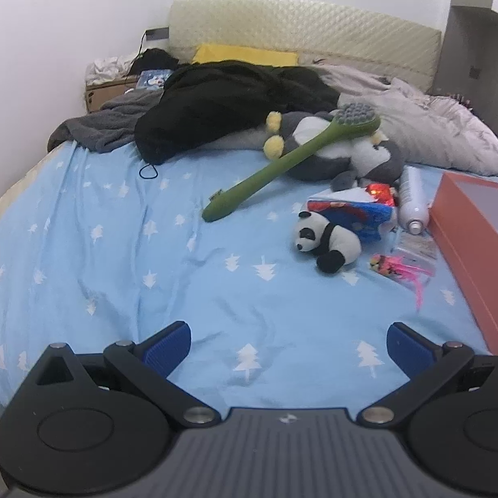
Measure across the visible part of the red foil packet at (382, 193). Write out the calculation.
Real span: about 6.1 cm
Opposite edges: (365, 189), (394, 196)
Apparent span = sqrt((394 - 365)^2 + (196 - 189)^2) = 30 px
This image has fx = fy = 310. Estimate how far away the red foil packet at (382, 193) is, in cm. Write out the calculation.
Depth = focal length * real span / apparent span = 310 * 6.1 / 30 = 63.0 cm
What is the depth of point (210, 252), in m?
0.457
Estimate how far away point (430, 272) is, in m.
0.469
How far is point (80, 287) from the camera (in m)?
0.370
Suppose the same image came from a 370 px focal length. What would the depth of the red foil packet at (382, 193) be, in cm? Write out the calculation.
Depth = focal length * real span / apparent span = 370 * 6.1 / 30 = 75.2 cm
